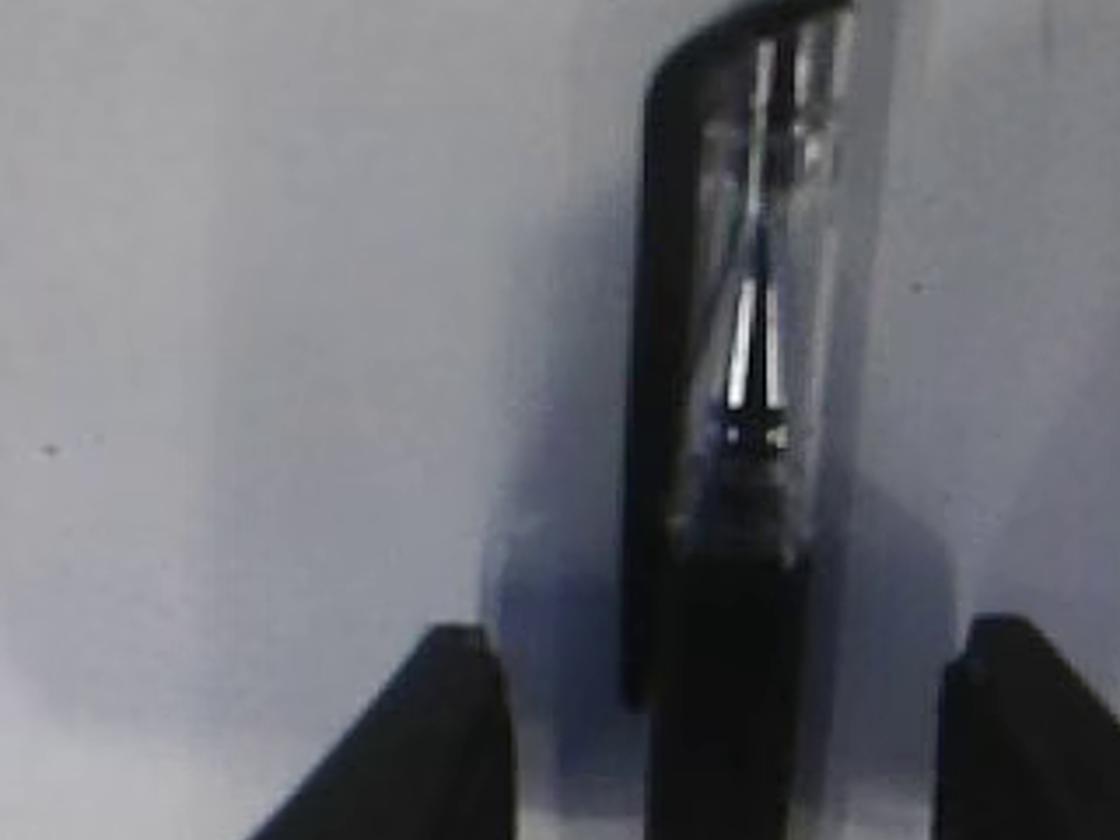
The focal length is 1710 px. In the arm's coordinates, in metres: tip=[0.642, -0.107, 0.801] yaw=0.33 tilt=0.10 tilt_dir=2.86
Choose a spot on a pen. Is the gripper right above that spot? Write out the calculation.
Pen: pixel (740, 554)
Spot straight below the gripper: (711, 671)
Error right in the picture ≈ 0.002 m
Error up in the picture ≈ 0.010 m
Picture right, in the arm's axes = (cos(yaw), sin(yaw)) = (cos(0.33), sin(0.33)) = (0.946, 0.324)
Picture up, in the arm's axes = (-sin(yaw), cos(yaw)) = (-0.324, 0.946)
Move = error right × picture right + error up × picture up = 0.002 × (0.946, 0.324) + 0.010 × (-0.324, 0.946) = (-0.001, 0.010) m
New position = tip + move = (0.642, -0.107) + (-0.001, 0.010) = (0.641, -0.097) m
Distance to move = √((-0.001)² + 0.010²) = 0.010 m
Lined up (within 0.02 m)? 0.010 < 0.02, so yes
